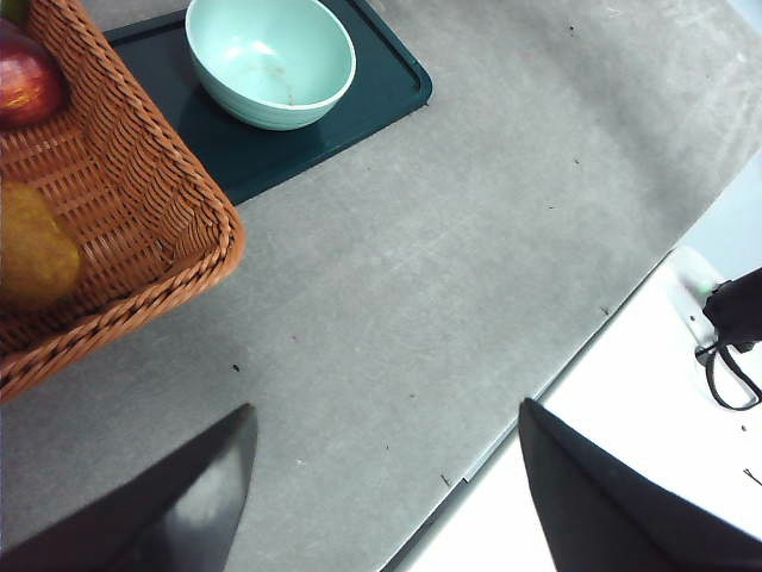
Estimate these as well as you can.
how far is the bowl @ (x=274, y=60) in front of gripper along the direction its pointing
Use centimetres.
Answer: Still 38.1 centimetres.
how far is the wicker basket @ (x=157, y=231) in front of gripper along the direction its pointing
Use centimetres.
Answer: Still 23.4 centimetres.
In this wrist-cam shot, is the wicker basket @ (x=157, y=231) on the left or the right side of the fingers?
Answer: Left.
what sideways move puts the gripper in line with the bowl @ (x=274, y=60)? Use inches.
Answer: 3.8 inches to the left, approximately.
